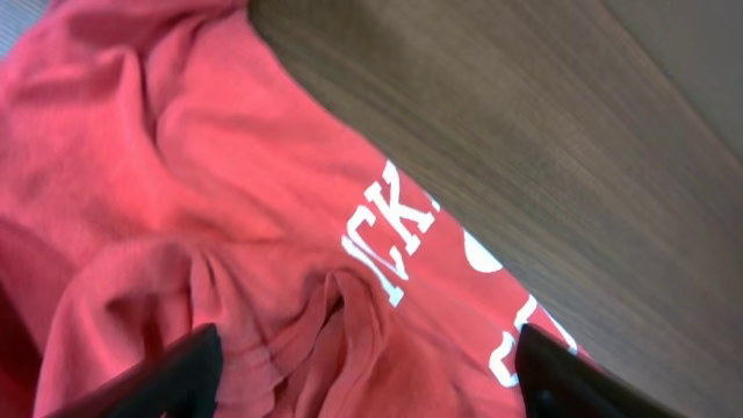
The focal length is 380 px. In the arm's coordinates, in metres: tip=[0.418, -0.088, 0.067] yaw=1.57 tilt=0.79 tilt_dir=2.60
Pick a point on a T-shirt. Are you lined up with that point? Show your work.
T-shirt: at (204, 208)
Spot straight below the gripper: (292, 319)
Error right in the image ~ -0.037 m
Error up in the image ~ 0.045 m
Image right, in the arm's axes = (cos(yaw), sin(yaw)) = (cos(1.57), sin(1.57)) = (0.001, 1.000)
Image up, in the arm's axes = (-sin(yaw), cos(yaw)) = (-1.000, 0.001)
Move = error right * image right + error up * image up = -0.037 * (0.001, 1.000) + 0.045 * (-1.000, 0.001) = (-0.045, -0.037) m
Goal = tip + move = (0.418, -0.088) + (-0.045, -0.037) = (0.373, -0.125) m
Distance to move = sqrt((-0.045)**2 + (-0.037)**2) = 0.058 m
Lined up (within 0.02 m)? 0.058 >= 0.02, so no
